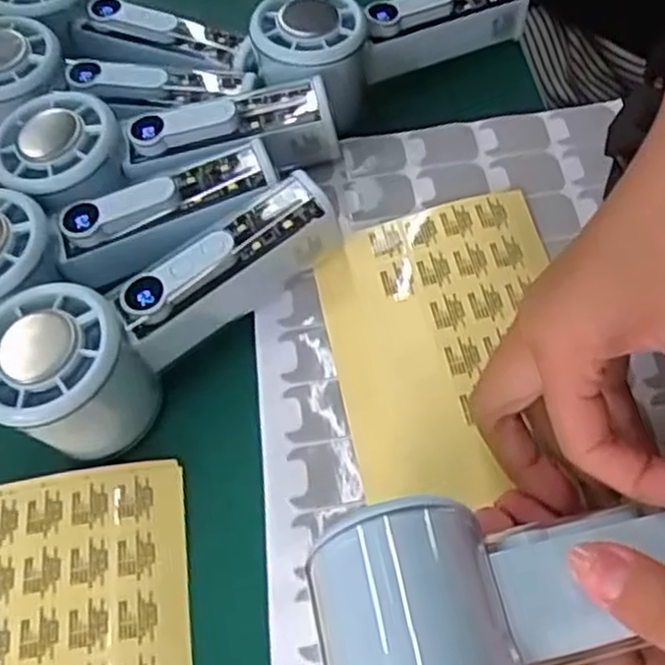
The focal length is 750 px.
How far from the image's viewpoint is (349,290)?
1.111 feet

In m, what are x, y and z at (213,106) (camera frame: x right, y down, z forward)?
(-0.055, -0.105, 0.348)

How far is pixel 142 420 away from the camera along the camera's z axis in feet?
1.068

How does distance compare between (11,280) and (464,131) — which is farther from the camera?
(464,131)

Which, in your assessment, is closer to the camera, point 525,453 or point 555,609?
point 555,609

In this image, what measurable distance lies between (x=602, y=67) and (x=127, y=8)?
43.1 centimetres

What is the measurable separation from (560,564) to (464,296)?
128mm

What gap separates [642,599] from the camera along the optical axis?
214 mm

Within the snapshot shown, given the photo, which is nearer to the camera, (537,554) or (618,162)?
(537,554)

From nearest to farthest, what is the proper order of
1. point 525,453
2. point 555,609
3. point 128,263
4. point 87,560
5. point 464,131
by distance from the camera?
point 555,609, point 525,453, point 87,560, point 128,263, point 464,131

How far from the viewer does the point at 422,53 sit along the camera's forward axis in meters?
0.395

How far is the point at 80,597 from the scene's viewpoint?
296 mm

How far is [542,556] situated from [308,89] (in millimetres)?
233

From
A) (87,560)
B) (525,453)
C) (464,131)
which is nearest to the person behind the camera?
(525,453)

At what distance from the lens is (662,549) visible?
23.4 cm

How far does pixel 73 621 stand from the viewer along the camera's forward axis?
292 millimetres

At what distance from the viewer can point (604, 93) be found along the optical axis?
0.652m

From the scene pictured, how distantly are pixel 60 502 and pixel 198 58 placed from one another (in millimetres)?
226

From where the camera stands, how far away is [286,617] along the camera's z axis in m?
0.279

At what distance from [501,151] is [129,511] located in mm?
237

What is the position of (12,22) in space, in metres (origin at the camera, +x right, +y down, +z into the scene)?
(-0.161, -0.157, 0.381)

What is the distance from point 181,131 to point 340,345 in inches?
4.90

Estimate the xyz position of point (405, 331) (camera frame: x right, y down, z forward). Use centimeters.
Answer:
(3.2, -0.1, 32.4)
